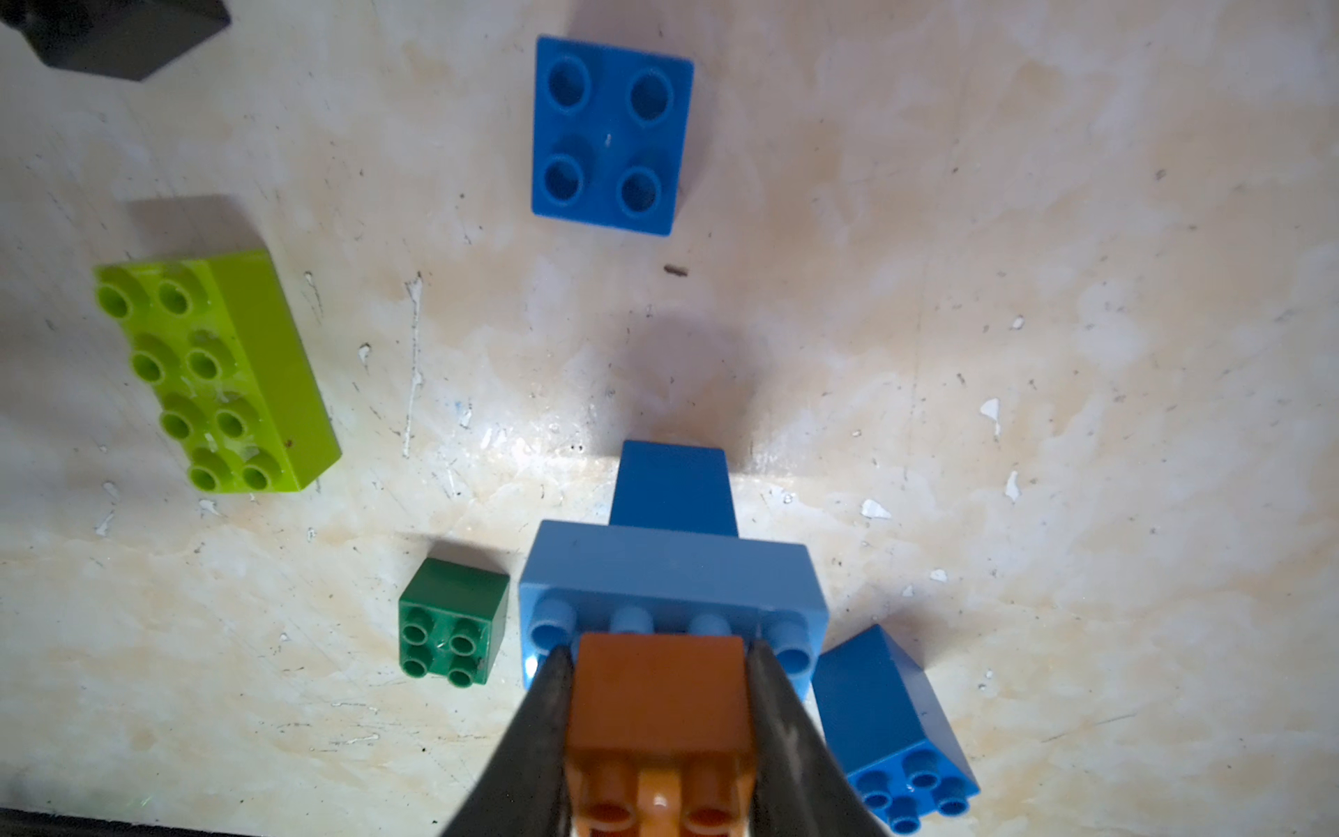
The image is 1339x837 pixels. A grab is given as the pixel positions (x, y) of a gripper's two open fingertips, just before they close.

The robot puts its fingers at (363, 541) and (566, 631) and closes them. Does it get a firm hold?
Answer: Yes

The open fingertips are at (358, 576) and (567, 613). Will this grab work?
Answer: Yes

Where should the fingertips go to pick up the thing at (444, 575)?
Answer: [[390, 593], [534, 626]]

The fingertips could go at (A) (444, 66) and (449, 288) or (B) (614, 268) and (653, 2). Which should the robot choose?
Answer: B

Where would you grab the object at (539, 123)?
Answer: [[502, 127], [731, 161]]

